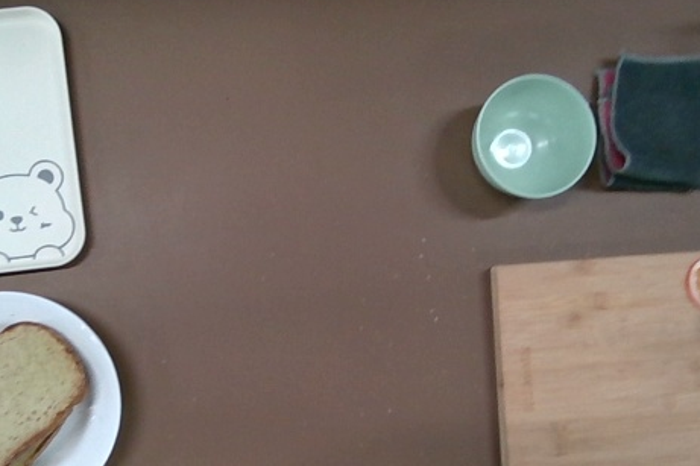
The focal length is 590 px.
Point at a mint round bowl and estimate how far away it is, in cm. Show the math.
Location: (533, 135)
Edge pixels: (472, 136), (595, 136)
Span in the image = 595 - 472 = 123 px
Physical span ≈ 11.8 cm
Distance from the camera = focal length × physical span / span in the image = 590 × 11.8 / 123 = 56.6 cm
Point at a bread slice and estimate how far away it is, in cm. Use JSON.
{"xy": [3, 398], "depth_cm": 55.5}
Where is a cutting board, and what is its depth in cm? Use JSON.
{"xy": [611, 398], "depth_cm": 61.6}
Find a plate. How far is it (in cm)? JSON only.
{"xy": [72, 462], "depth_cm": 59.3}
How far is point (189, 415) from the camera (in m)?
0.618
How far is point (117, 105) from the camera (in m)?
0.610
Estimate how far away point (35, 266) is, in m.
0.607
